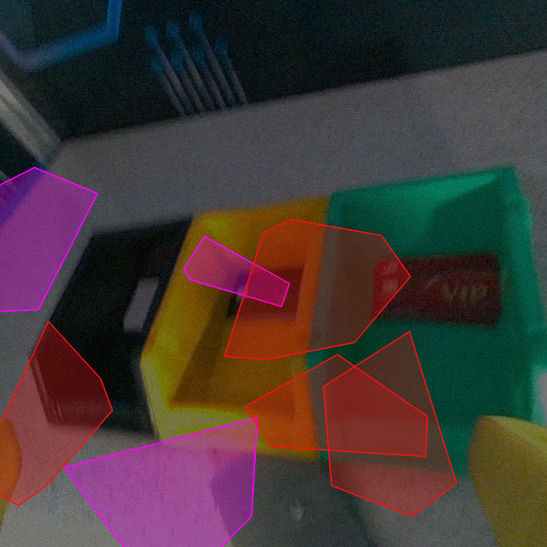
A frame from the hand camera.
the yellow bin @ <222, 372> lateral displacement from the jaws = Left 0.5 in.
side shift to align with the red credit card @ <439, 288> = Right 5.8 in.
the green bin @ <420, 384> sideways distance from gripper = Right 4.8 in.
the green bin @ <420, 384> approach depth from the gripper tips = 6.7 in.
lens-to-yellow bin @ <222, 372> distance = 14.7 in.
